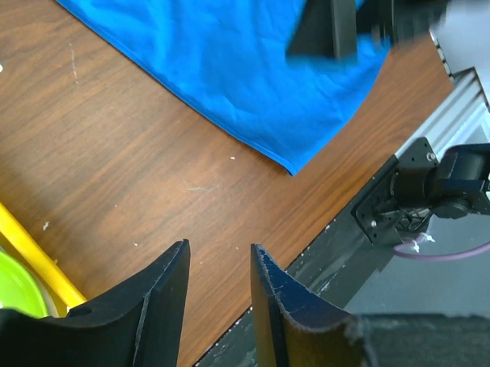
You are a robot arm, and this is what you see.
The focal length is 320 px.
- the cloth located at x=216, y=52 ahead of fingertips along the approach axis (centimeters): 30
- fingertip-to-green plate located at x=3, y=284 lateral offset (centimeters): 17 to the left
- the green plate distance to camera (centimeters): 23
- the cloth left or right of hand: left
